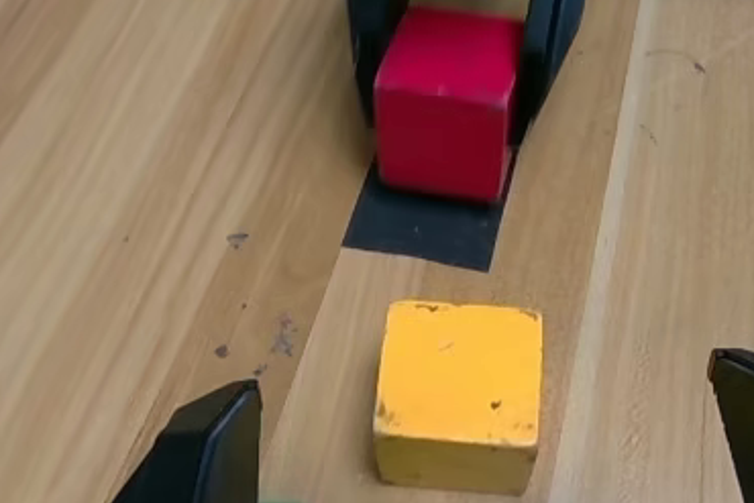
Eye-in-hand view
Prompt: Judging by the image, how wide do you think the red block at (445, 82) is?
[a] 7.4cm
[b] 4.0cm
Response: [b]

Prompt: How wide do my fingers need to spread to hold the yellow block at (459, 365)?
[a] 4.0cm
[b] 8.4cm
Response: [a]

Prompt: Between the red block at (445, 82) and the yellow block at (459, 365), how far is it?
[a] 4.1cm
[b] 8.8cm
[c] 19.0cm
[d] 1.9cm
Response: [b]

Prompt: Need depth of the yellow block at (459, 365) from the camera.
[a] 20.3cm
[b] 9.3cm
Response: [a]

